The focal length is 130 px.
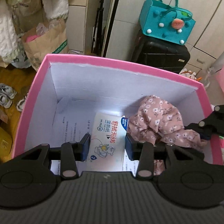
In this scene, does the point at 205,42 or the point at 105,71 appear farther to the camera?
the point at 205,42

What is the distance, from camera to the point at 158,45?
0.600m

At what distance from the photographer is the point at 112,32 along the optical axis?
2.443 feet

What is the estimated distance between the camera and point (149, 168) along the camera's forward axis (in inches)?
2.52

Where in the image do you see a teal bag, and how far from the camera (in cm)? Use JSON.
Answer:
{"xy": [166, 26], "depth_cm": 51.8}

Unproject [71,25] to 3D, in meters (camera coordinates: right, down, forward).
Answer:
(-0.297, -0.661, 0.780)

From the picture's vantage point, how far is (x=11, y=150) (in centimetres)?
64.1

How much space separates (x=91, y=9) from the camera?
2.312 ft

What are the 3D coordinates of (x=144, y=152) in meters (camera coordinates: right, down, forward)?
(0.024, 0.030, 0.089)

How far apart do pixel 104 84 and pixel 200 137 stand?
0.123 metres

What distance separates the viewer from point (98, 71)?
13.0cm

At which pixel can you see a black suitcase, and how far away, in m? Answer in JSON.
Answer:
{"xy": [160, 51], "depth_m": 0.626}

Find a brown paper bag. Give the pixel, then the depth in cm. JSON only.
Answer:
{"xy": [44, 41], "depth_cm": 57.7}

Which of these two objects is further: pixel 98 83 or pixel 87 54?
pixel 87 54

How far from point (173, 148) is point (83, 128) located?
0.436 ft

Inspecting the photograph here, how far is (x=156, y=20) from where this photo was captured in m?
0.494

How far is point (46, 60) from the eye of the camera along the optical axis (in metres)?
0.106

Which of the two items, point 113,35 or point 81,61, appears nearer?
point 81,61

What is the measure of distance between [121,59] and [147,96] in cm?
89.2

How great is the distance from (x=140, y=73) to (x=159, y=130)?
0.223 ft

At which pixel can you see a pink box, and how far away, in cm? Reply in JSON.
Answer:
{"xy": [122, 66], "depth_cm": 12.6}
